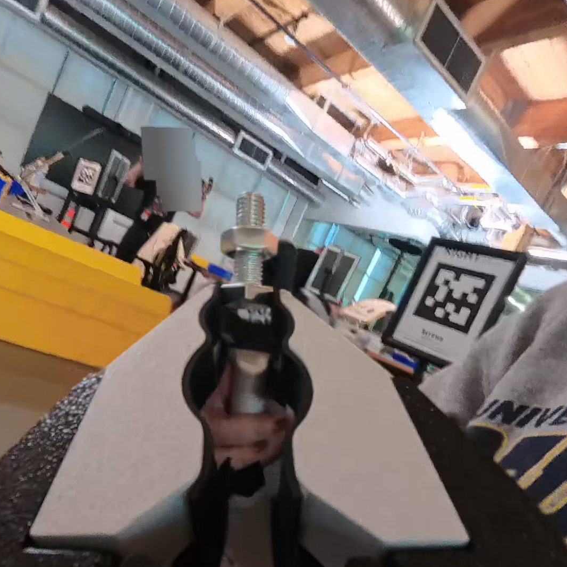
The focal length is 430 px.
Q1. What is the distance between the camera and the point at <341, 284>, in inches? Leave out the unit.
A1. 104.5

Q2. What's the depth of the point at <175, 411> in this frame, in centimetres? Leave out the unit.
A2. 8.1

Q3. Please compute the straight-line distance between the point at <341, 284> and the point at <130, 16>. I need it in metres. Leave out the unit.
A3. 4.116

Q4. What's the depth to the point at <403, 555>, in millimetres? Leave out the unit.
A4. 59

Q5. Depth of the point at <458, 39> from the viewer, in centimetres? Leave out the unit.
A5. 321.2

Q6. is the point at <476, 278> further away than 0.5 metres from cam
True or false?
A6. true

